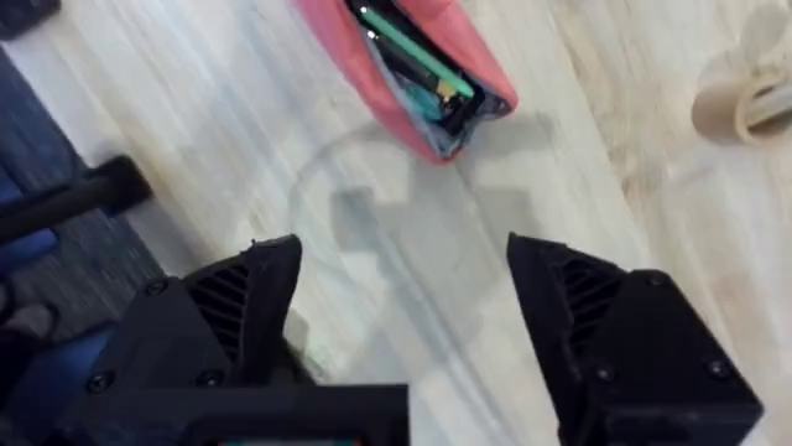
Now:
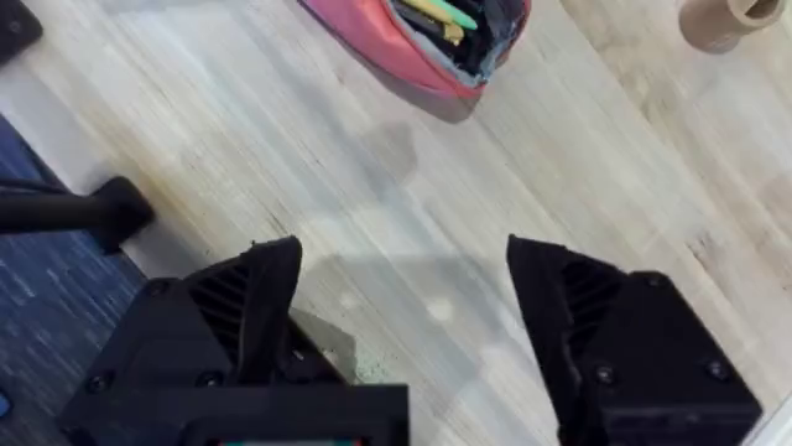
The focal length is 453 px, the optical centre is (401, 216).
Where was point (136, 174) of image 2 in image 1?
[138, 154]
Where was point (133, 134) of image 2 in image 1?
[137, 118]
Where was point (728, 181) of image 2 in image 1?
[685, 267]
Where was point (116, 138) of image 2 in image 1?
[123, 119]
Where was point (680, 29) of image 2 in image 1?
[691, 113]
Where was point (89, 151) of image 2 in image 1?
[99, 127]
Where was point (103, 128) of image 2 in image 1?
[112, 108]
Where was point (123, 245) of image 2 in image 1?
[125, 214]
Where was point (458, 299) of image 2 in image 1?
[402, 313]
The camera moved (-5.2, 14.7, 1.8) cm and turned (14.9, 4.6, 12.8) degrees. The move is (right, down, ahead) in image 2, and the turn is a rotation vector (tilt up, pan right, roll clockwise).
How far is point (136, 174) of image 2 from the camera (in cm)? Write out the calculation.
Match in image 1: (138, 154)
Lens distortion: small
Without the rotation = (138, 154) rotated by (-14.9, -4.6, -12.8) degrees = (88, 340)
Shift in y = 340 − 174 = 166 px
Pixels from centre = 340 − 216 = 124 px
Depth = (focal length × move down − pixels from centre × move ahead) ÷ shift = (453 × 14.7 − 124 × 1.8) ÷ 166 = (6659.1 − 223.2) ÷ 166 = 6435.9 ÷ 166 = 38.8 cm
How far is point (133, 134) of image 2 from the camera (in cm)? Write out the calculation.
Match in image 1: (137, 118)
Lens distortion: small
Without the rotation = (137, 118) rotated by (-14.9, -4.6, -12.8) degrees = (85, 302)
Shift in y = 302 − 134 = 168 px
Pixels from centre = 302 − 216 = 86 px
Depth = (focal length × move down − pixels from centre × move ahead) ÷ shift = (453 × 14.7 − 86 × 1.8) ÷ 168 = (6659.1 − 154.8) ÷ 168 = 6504.3 ÷ 168 = 38.7 cm
